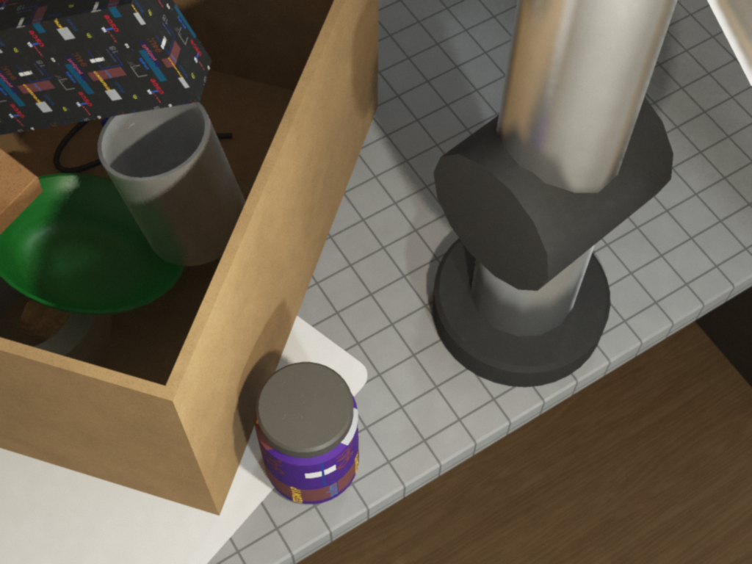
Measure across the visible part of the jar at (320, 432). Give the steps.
Real size ≈ 6.9 cm
Endpoints: (256, 434), (358, 431)
Size in pixels = √((358 - 256)² + (434 - 431)²) = 102 px
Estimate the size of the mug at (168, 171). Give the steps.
Real size ≈ 12.2 cm
Endpoints: (142, 111), (208, 261)
Size in pixels = √((208 - 142)² + (261 - 111)²) = 164 px
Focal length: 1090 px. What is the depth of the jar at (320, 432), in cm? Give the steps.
Distance from the camera = focal length × real size / size in pixels = 1090 × 6.9 / 102 = 73.7 cm
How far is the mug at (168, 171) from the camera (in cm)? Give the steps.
Distance from the camera = focal length × real size / size in pixels = 1090 × 12.2 / 164 = 81.1 cm
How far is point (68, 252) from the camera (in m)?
0.852
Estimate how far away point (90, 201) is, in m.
0.884
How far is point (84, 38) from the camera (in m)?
0.727
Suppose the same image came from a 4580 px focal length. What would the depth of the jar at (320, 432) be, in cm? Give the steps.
Distance from the camera = focal length × real size / size in pixels = 4580 × 6.9 / 102 = 309.8 cm
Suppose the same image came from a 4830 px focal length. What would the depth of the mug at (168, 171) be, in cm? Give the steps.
Distance from the camera = focal length × real size / size in pixels = 4830 × 12.2 / 164 = 359.3 cm
